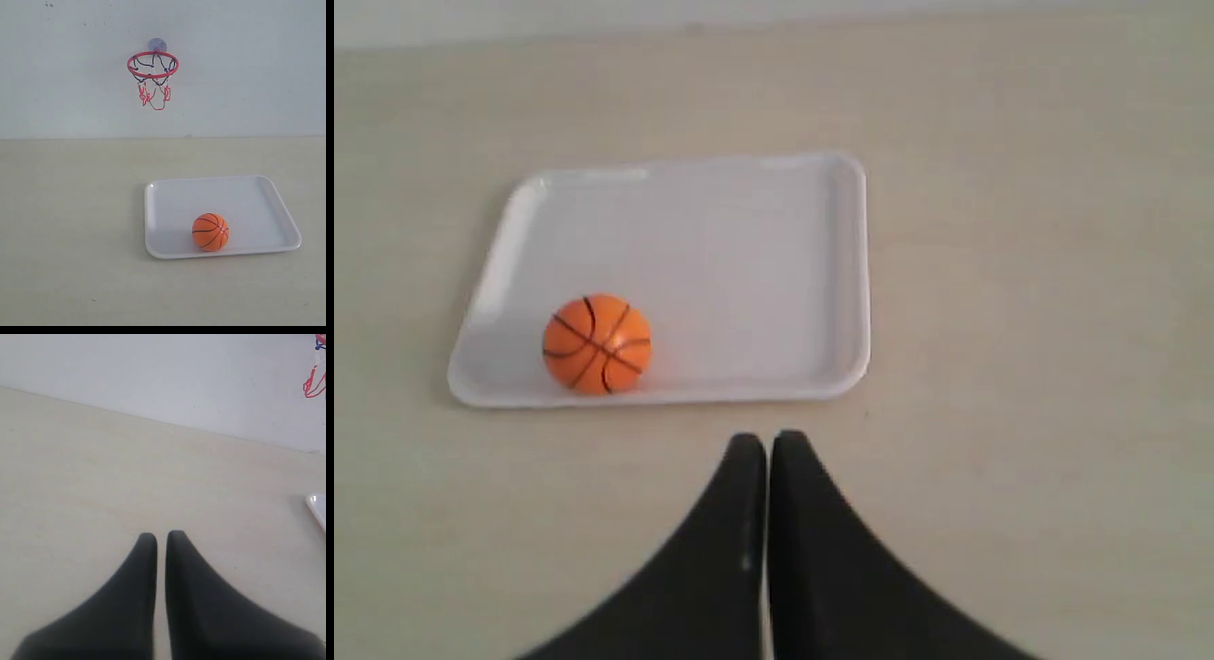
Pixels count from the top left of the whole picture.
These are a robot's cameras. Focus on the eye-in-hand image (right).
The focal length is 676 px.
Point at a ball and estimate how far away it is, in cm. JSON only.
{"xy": [598, 343], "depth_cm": 36.2}
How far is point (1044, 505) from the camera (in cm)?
33.6
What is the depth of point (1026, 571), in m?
0.32
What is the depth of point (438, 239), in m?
0.53
